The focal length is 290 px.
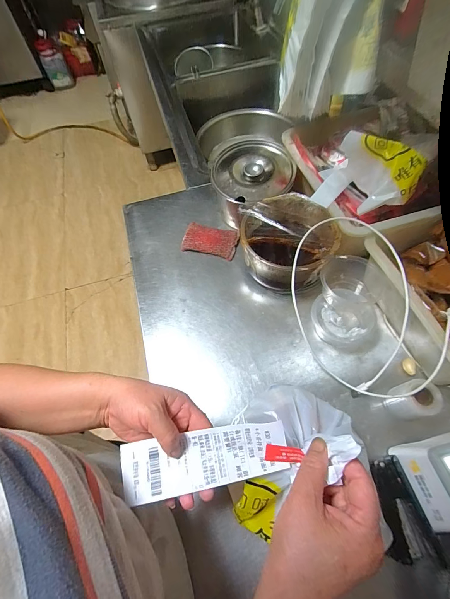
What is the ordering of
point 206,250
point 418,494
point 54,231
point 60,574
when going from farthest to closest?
point 54,231
point 206,250
point 418,494
point 60,574

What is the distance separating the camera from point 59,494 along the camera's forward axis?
21.7 centimetres

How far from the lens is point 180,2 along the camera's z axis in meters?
1.34

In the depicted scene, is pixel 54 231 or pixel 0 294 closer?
pixel 0 294

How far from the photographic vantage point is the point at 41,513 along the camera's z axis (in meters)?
0.20

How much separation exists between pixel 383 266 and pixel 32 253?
1841 mm

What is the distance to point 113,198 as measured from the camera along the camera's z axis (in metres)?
1.88

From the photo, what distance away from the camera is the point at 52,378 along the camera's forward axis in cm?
33.2

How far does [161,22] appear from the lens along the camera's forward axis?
136.3 cm

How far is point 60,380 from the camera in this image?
1.080 feet

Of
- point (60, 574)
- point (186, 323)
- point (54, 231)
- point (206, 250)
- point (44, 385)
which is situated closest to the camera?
point (60, 574)

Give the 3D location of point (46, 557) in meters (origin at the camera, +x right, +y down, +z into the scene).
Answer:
(-0.112, 0.161, 0.185)

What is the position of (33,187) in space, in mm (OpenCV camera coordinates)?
(-1299, -759, 1985)

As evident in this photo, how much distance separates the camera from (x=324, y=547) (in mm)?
201

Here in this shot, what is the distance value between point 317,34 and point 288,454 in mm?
593

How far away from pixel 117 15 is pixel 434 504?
6.579ft

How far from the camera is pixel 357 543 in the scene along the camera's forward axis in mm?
201

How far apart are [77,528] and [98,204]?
1961 millimetres

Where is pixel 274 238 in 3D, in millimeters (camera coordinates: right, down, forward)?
(89, -110, 530)

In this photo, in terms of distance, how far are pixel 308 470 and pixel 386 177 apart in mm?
452

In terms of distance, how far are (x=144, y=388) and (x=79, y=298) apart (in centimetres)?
139.7

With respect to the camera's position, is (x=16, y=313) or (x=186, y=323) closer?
(x=186, y=323)

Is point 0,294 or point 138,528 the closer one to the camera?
point 138,528
